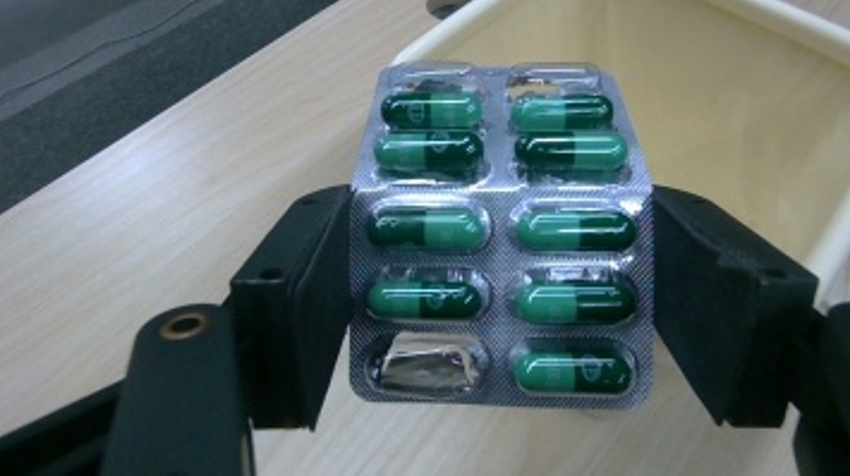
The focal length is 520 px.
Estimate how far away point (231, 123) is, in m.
0.381
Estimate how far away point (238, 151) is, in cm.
36.5
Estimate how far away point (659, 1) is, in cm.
24.6
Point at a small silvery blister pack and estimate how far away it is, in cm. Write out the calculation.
Position in the image: (504, 221)
Edges: (353, 235), (652, 235)
Size in the image = 652 - 353 = 299 px
Actual size ≈ 5.4 cm
Depth = focal length * actual size / size in the image = 520 * 5.4 / 299 = 9.4 cm
